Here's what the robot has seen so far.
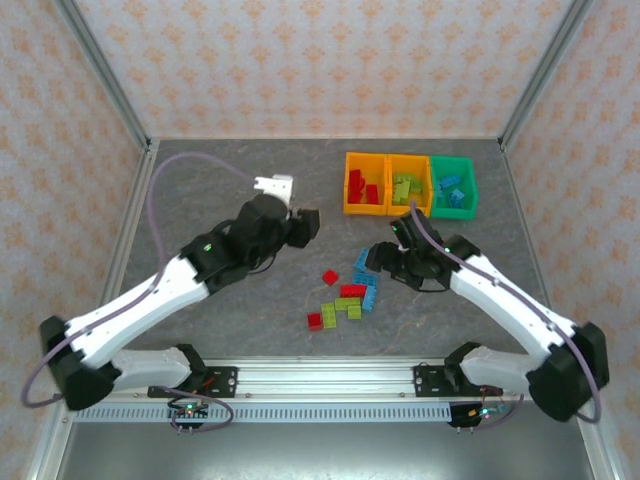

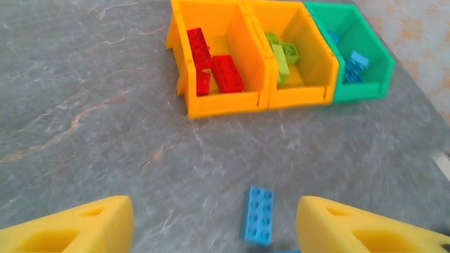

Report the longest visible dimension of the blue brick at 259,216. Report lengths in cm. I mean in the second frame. Maybe 6.6 cm.
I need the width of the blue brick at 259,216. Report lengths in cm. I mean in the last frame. Best guess: 3.6 cm.
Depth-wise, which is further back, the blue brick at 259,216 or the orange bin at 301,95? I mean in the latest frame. It would be the orange bin.
